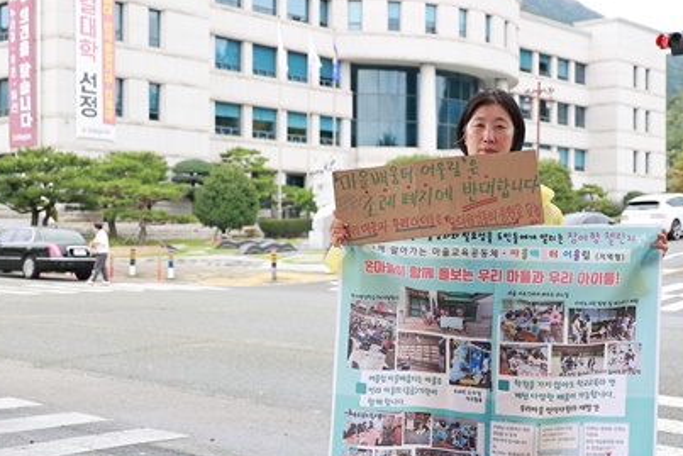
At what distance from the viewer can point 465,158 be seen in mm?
3317

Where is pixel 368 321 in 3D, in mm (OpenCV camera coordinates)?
(94, 323, 3449)

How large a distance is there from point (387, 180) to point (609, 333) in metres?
0.92

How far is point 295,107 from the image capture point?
62199mm

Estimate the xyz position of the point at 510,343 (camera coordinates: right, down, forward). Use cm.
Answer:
(57, 39, 331)

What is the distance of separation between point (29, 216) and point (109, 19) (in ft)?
34.1

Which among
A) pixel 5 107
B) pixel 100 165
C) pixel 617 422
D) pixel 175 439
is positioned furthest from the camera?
pixel 5 107

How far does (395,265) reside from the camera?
3.44 meters

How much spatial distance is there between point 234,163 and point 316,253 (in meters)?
14.7

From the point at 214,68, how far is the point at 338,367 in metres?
55.8

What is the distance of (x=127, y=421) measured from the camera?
8431 mm

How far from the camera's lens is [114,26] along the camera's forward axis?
5032 centimetres

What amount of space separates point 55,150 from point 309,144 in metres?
18.3

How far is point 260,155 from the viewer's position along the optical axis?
56.1m

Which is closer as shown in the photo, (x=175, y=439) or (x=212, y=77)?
(x=175, y=439)

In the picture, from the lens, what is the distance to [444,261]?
3.38m

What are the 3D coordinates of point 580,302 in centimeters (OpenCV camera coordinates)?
(81, 25, 332)

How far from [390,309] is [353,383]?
29 centimetres

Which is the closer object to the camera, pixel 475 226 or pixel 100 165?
pixel 475 226

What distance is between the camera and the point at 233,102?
5910 centimetres

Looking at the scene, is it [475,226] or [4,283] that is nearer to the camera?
[475,226]

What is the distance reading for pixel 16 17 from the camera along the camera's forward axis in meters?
50.3

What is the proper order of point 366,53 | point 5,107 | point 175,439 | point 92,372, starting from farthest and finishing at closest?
point 366,53 → point 5,107 → point 92,372 → point 175,439
